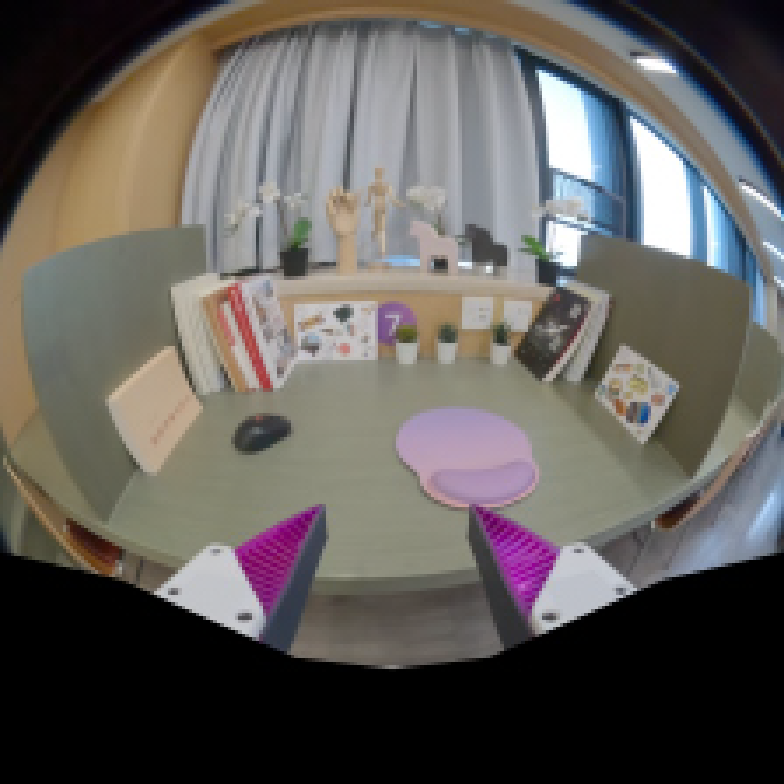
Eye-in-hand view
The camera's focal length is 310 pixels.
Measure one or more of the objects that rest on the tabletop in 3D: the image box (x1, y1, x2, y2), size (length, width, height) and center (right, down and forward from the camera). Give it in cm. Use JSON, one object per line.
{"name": "purple mouse pad", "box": [396, 406, 539, 508], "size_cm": [23.2, 21.5, 1.7], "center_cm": [13.0, 9.2, 47.2]}

